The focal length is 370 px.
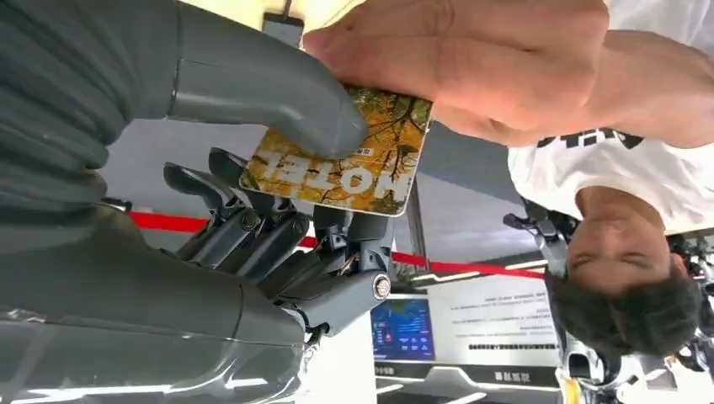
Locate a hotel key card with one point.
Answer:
(341,164)

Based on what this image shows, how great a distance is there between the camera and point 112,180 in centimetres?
273.4

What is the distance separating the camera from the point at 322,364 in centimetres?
363.1

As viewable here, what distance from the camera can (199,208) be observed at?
3536mm

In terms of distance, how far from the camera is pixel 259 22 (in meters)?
0.488

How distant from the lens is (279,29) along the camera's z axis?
19.03 inches

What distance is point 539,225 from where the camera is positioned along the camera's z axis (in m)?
1.609

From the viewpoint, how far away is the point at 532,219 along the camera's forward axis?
165.4 cm
